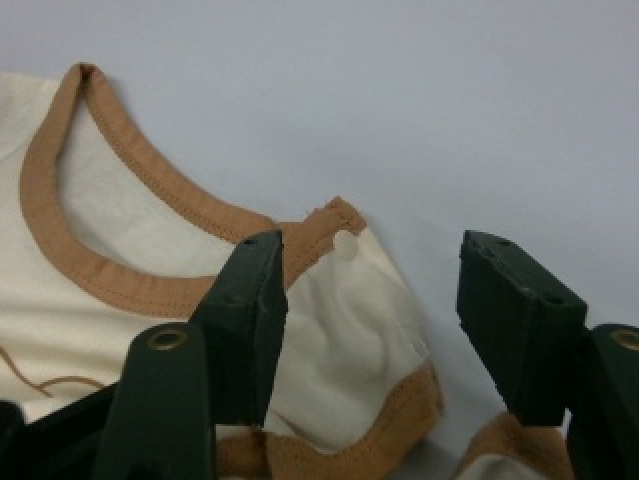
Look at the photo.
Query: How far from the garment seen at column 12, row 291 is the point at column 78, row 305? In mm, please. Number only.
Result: 24
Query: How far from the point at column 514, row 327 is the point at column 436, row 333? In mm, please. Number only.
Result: 53
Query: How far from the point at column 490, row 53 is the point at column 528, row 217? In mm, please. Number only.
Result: 71
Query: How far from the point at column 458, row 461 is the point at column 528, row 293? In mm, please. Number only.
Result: 48
